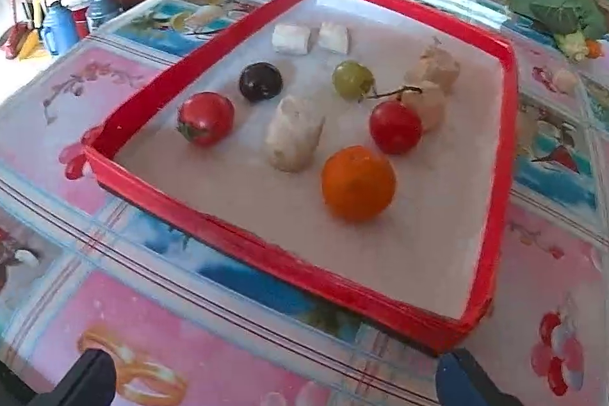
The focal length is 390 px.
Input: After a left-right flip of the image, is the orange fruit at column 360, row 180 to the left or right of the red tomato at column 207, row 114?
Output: Left
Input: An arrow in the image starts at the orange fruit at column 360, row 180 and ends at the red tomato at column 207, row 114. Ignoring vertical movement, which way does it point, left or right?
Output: Left
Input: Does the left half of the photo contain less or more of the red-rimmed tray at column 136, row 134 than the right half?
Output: More
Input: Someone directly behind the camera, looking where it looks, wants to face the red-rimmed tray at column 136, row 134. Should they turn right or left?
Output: Left
